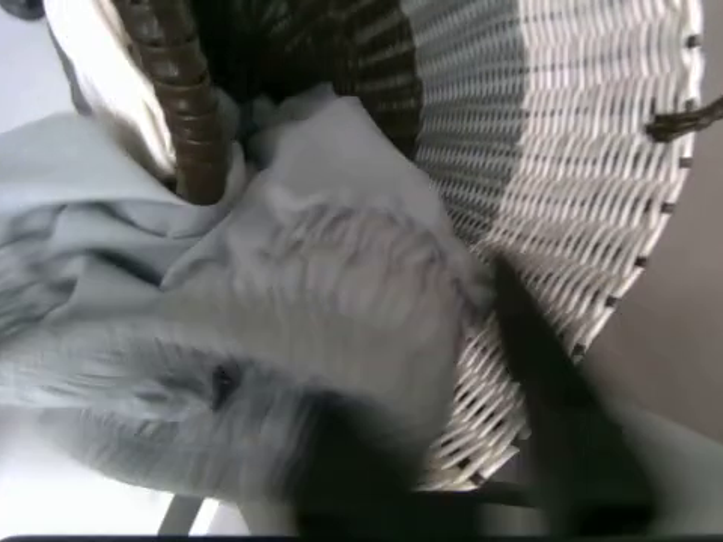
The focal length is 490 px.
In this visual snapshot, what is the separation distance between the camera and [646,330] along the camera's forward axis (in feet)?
2.468

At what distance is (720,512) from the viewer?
0.630 meters

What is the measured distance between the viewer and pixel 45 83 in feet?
1.632

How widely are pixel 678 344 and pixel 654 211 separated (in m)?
0.561

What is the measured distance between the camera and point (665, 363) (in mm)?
719

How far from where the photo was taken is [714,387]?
2.162 ft

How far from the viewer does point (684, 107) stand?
10.31 inches

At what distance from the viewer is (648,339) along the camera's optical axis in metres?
0.747

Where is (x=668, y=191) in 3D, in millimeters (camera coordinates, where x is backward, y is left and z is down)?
(-271, -182, -47)

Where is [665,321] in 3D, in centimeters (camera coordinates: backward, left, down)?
(-73.3, -48.6, 8.1)

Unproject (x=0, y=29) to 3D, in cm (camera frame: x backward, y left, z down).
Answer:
(-47.3, 33.4, -22.5)

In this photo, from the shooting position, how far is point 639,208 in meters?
0.277

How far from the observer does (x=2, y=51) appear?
477 millimetres
